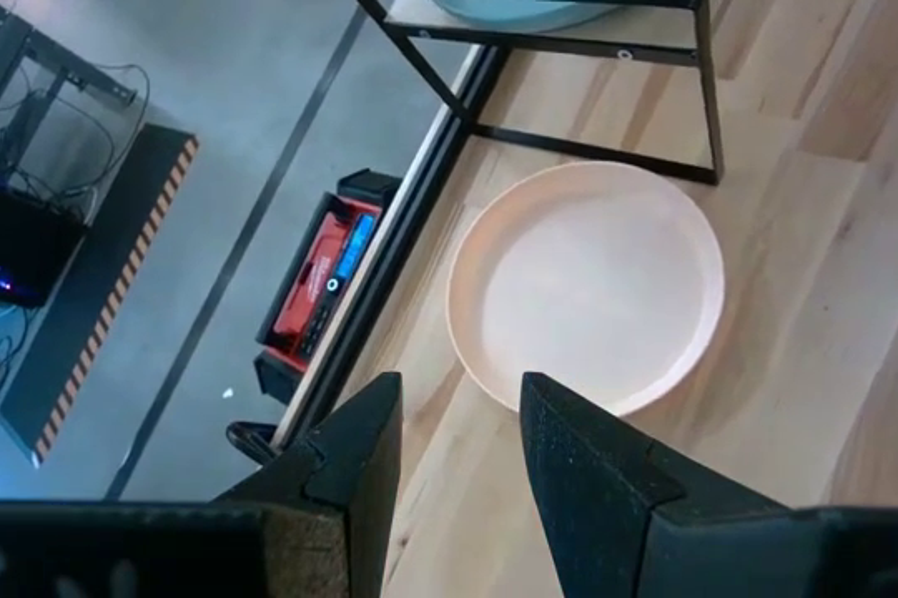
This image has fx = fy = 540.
Check the distance from my fingertips to the cream plate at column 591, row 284.
[A] 576 mm [B] 294 mm
Answer: B
